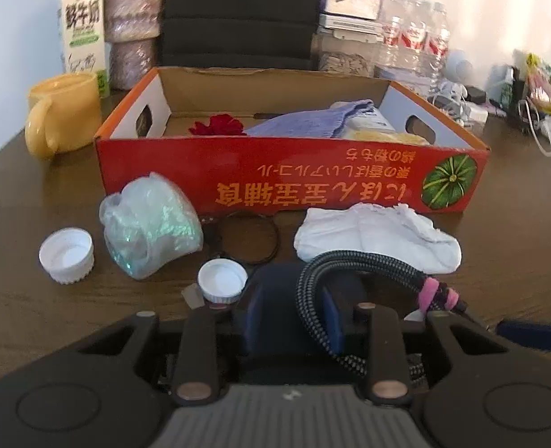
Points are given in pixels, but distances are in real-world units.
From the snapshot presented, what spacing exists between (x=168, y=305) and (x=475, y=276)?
0.227 metres

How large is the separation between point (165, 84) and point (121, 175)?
0.741 feet

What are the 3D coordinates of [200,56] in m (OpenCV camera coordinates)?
(-0.133, -0.286, 0.514)

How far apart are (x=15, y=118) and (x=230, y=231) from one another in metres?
0.775

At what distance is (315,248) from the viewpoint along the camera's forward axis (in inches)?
8.66

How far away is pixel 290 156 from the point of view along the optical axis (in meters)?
0.231

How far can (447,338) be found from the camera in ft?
0.264

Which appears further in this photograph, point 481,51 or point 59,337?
point 481,51

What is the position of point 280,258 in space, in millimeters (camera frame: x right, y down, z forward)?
(3, 24, 232)

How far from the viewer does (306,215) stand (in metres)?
0.253

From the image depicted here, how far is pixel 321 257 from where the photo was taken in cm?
17.7

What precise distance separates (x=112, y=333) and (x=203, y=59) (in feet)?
1.775

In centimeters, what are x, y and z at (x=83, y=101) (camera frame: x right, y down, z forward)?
(-22.5, -13.8, 32.1)

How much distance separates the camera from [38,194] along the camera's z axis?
10.68 inches

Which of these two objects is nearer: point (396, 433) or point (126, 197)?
point (396, 433)

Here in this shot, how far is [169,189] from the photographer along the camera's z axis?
19.2 cm

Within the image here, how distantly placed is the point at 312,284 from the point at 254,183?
0.352ft

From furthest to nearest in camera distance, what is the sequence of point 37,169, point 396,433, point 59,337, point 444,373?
point 37,169, point 59,337, point 444,373, point 396,433

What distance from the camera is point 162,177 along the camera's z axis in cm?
21.1

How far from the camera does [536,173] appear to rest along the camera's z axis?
16.59 inches

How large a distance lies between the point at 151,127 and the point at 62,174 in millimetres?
112

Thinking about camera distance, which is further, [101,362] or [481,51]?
[481,51]

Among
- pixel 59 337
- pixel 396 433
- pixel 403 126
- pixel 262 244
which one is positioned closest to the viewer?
pixel 396 433
